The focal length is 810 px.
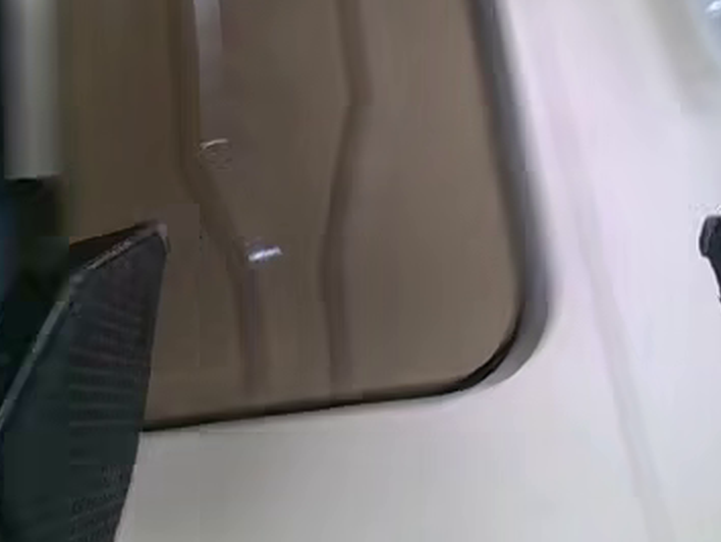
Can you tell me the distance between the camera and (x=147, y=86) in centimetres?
16.6

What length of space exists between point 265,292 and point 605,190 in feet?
0.571

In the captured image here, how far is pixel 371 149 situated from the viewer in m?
0.213

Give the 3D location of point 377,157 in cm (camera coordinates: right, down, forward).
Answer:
(0.5, -3.0, 21.3)

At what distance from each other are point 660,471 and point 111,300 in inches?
9.60

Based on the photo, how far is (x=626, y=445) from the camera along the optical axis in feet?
0.882

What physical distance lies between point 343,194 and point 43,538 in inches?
5.59

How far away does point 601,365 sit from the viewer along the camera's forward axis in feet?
0.885

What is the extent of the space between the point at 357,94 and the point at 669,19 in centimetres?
21.7

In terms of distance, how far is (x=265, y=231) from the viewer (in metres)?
0.181

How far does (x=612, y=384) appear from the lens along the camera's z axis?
27.2cm

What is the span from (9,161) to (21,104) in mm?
12

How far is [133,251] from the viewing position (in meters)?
0.088

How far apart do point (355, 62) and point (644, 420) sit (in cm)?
15.9

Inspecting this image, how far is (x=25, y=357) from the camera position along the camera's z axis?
0.065 meters

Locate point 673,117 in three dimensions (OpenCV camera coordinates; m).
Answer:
(0.141, -0.069, 0.360)

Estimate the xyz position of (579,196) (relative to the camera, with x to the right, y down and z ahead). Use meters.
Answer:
(0.078, -0.027, 0.288)

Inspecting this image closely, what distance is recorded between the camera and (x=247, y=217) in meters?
0.178
